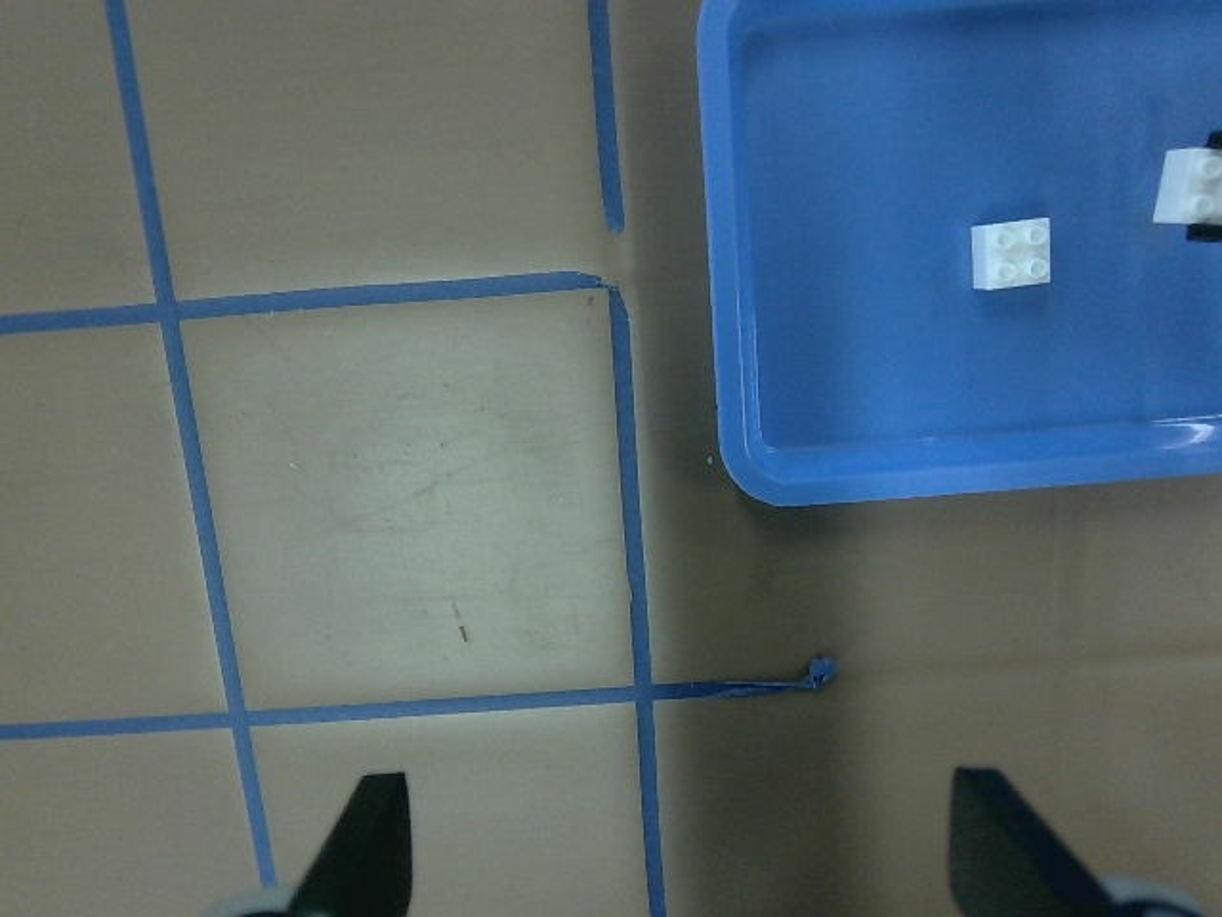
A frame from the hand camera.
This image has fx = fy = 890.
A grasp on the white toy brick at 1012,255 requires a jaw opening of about 37 millimetres.
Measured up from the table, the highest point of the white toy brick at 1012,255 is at 25 millimetres.
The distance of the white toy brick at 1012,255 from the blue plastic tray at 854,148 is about 96 millimetres.
